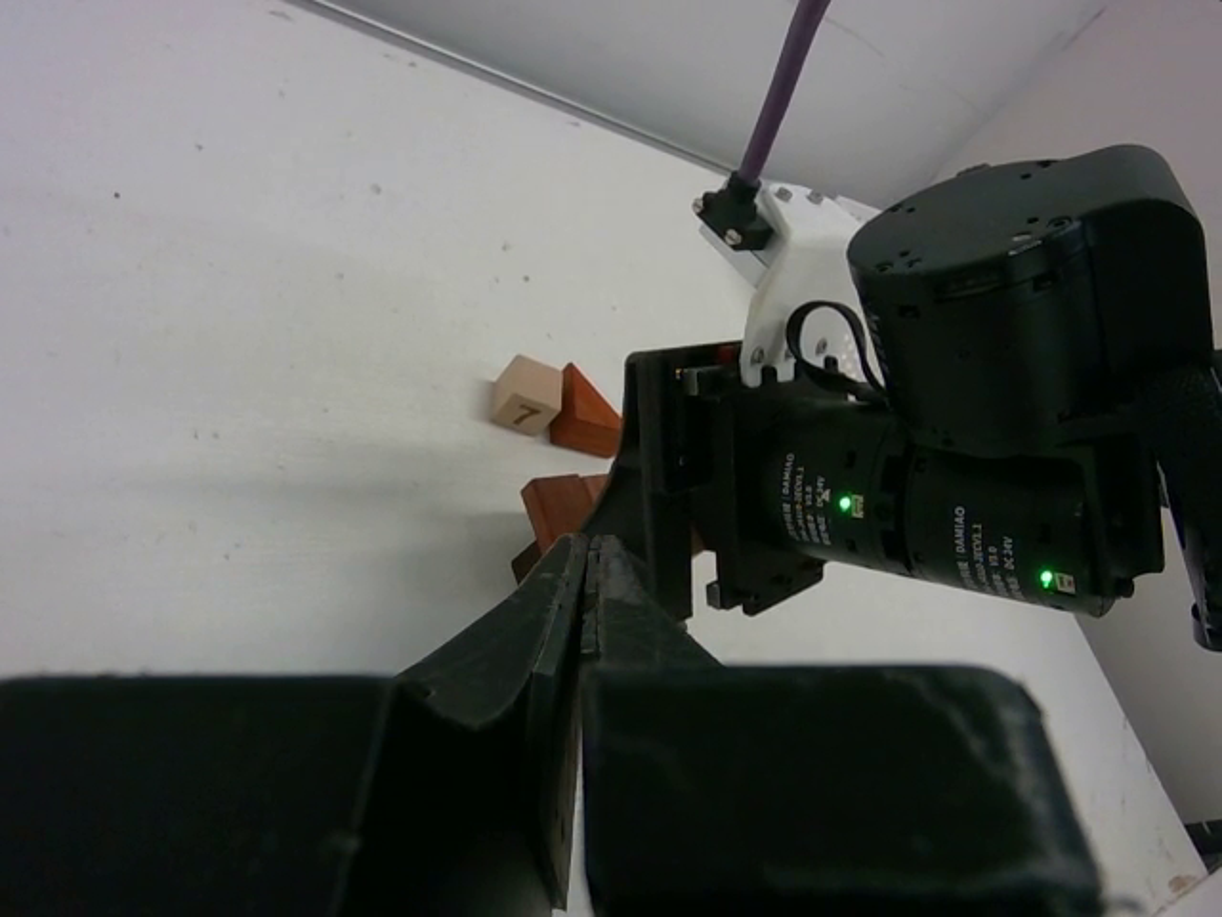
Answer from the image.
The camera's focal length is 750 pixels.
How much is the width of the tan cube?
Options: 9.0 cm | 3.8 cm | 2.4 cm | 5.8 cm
3.8 cm

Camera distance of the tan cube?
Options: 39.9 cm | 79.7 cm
39.9 cm

